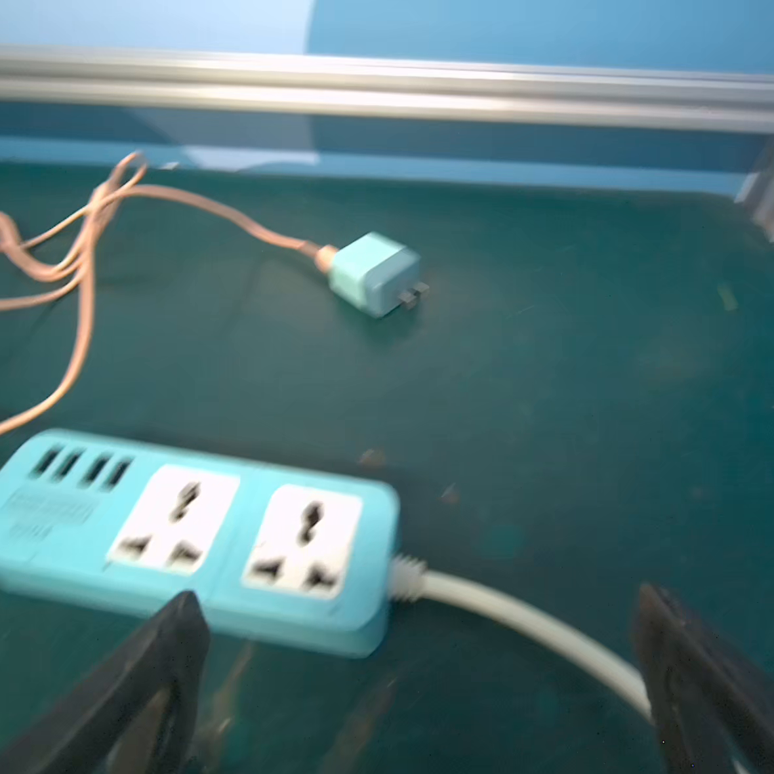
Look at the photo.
Is the blue power strip located at (188, 531) leftwards compared to the claw?
Yes
